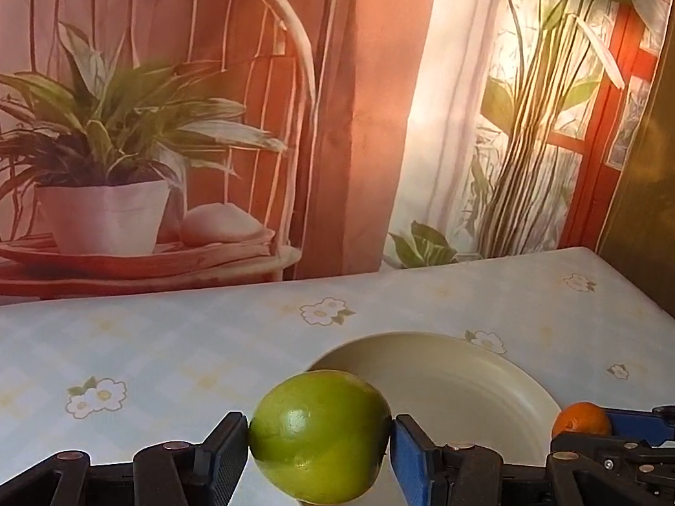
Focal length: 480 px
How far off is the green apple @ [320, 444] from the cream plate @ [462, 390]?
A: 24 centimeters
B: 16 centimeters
A
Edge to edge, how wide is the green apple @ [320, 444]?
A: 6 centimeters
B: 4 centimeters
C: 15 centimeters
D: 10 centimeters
B
